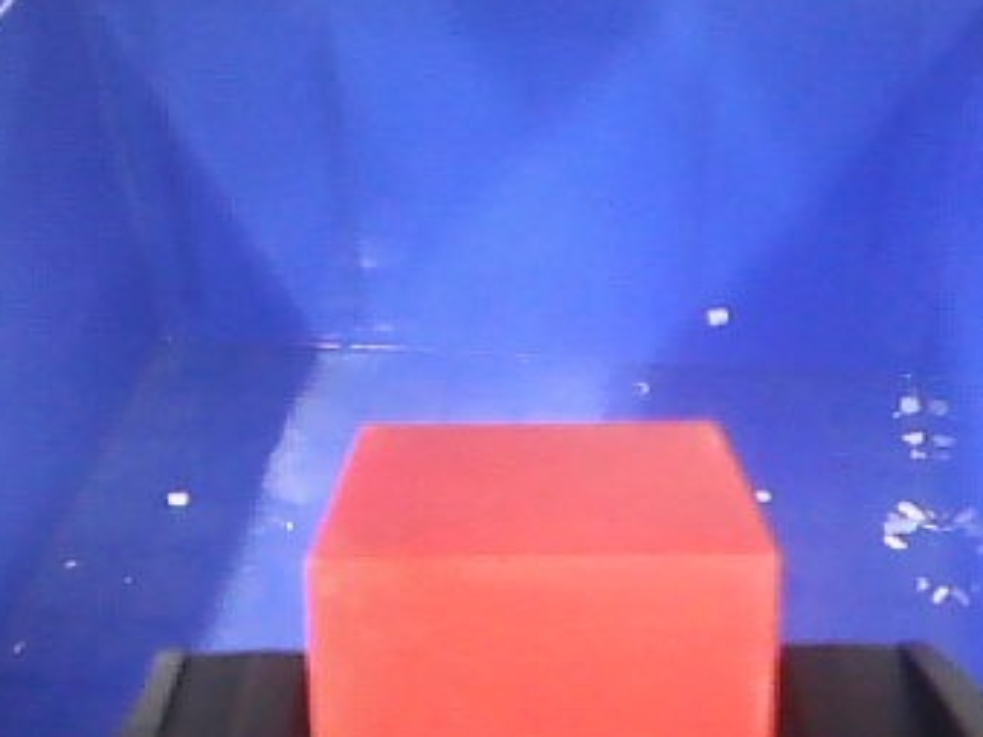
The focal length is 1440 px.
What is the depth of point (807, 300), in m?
0.560
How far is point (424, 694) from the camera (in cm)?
10.5
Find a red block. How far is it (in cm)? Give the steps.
Pixel: (543, 683)
Endpoints: (309, 697), (776, 692)
Apparent size = √((776 − 309)² + (697 − 692)²) = 467 px
True size ≈ 3.4 cm
Distance from the camera = focal length × true size ÷ apparent size = 1440 × 3.4 ÷ 467 = 10.5 cm
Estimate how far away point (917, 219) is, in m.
0.533
